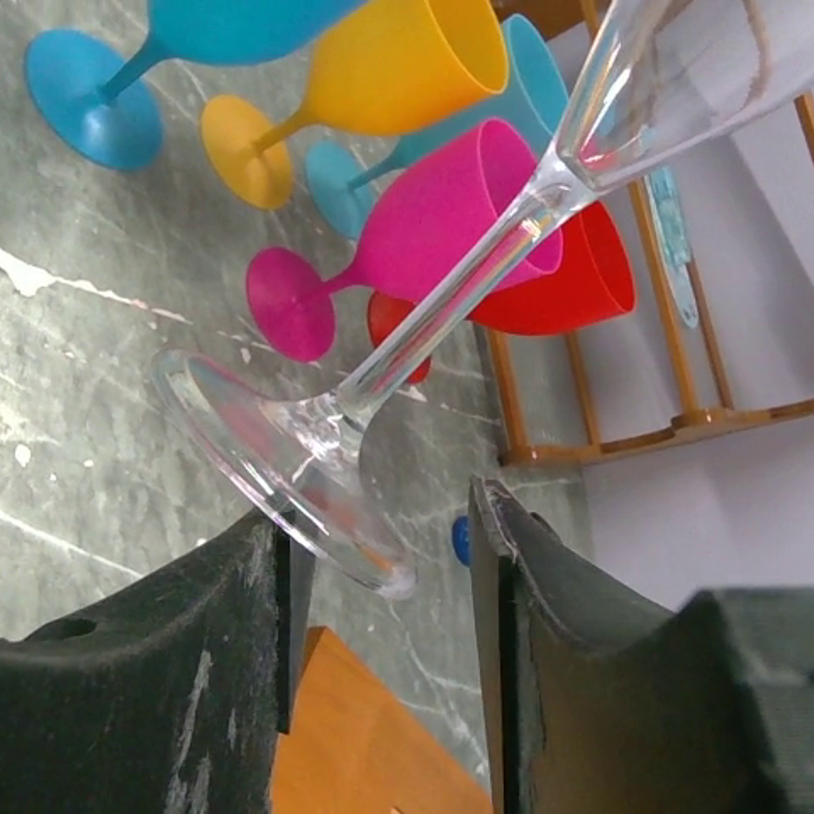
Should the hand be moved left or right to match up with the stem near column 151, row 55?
left

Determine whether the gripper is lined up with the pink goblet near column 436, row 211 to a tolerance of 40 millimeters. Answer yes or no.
no

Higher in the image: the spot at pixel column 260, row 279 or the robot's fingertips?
the spot at pixel column 260, row 279

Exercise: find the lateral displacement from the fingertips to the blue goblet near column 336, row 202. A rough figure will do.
56 millimeters left

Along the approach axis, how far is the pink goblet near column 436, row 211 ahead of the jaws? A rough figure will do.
about 216 millimeters

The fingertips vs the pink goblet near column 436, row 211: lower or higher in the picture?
lower

